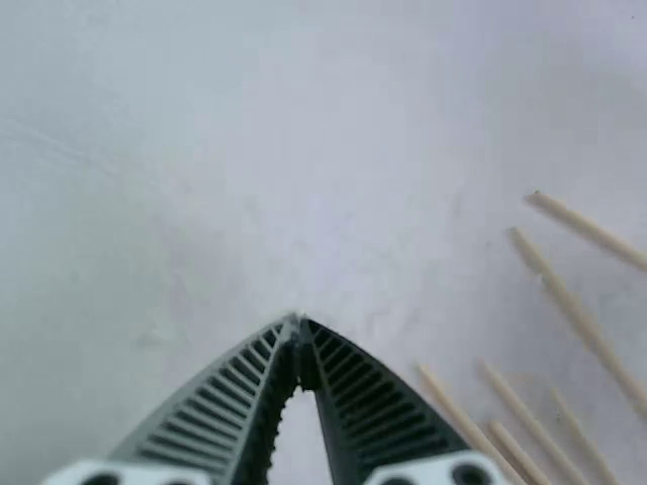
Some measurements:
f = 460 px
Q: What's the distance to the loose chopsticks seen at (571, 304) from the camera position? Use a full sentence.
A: The z-distance from the camera to the loose chopsticks seen at (571, 304) is 20.0 centimeters.
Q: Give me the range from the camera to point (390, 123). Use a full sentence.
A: The depth of point (390, 123) is 22.3 centimeters.
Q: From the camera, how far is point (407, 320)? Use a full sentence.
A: From the viewpoint of this photo, point (407, 320) is 19.6 centimeters away.
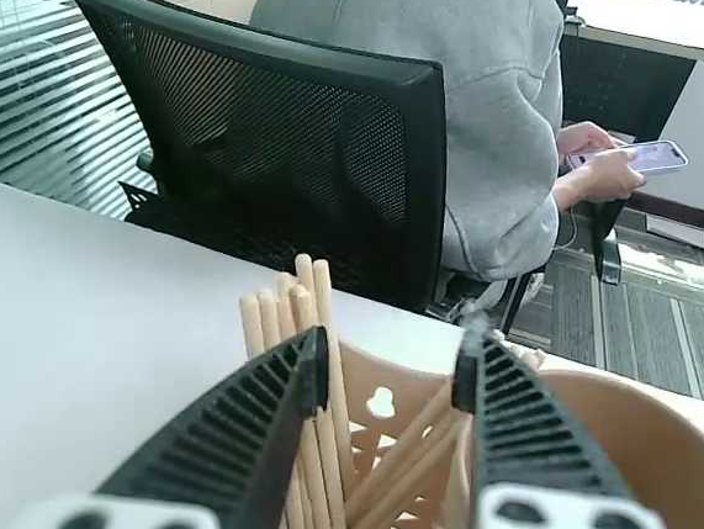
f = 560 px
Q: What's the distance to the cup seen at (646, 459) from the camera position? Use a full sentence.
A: The z-distance from the camera to the cup seen at (646, 459) is 17.7 centimeters.
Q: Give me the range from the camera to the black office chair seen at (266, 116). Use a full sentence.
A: The depth of the black office chair seen at (266, 116) is 50.0 centimeters.
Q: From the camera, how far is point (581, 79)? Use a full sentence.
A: From the viewpoint of this photo, point (581, 79) is 168.5 centimeters away.
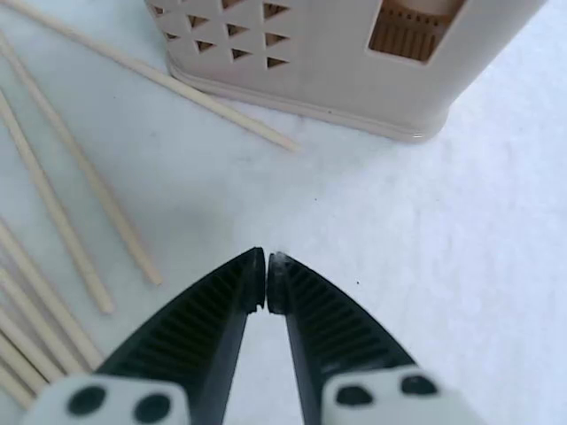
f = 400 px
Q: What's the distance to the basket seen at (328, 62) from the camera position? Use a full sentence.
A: The z-distance from the camera to the basket seen at (328, 62) is 16.3 centimeters.
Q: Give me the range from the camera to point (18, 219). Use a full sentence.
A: The depth of point (18, 219) is 19.6 centimeters.
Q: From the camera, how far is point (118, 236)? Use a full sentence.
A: From the viewpoint of this photo, point (118, 236) is 19.3 centimeters away.
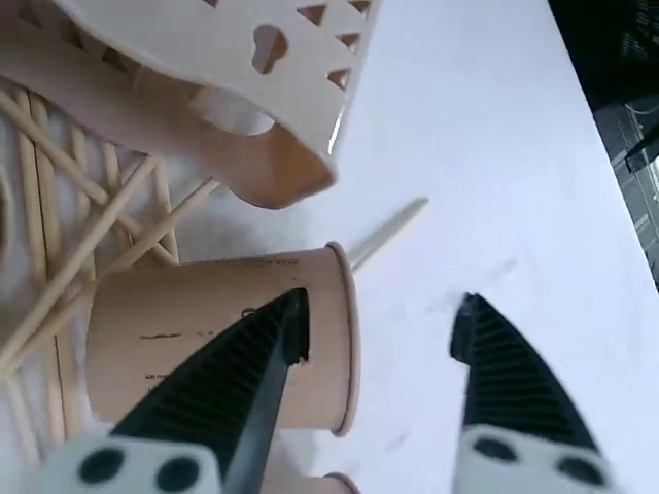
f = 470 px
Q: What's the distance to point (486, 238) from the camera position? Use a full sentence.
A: The z-distance from the camera to point (486, 238) is 30.1 centimeters.
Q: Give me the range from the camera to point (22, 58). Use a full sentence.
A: The depth of point (22, 58) is 18.8 centimeters.
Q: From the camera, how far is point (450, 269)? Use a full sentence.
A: From the viewpoint of this photo, point (450, 269) is 28.8 centimeters away.
